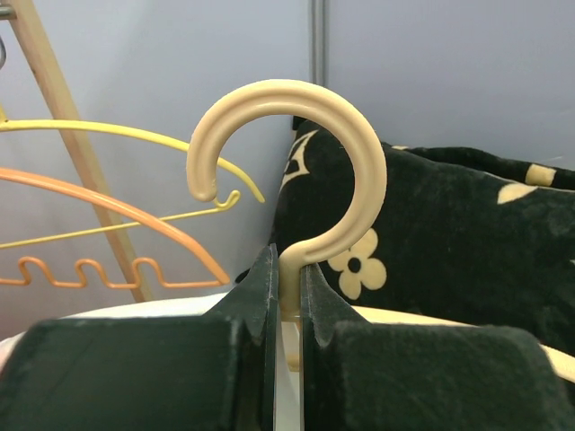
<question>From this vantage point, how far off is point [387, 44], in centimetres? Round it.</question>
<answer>Close to 65 centimetres.</answer>
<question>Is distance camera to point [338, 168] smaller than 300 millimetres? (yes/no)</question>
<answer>No</answer>
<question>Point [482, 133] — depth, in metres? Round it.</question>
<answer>Around 0.60 metres.</answer>
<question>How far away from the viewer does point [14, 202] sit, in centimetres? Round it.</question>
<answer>Roughly 45 centimetres from the viewpoint.</answer>
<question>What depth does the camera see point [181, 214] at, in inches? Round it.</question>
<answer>About 25 inches from the camera.</answer>
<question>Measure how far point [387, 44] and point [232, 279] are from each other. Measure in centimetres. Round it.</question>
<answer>Looks like 59 centimetres.</answer>
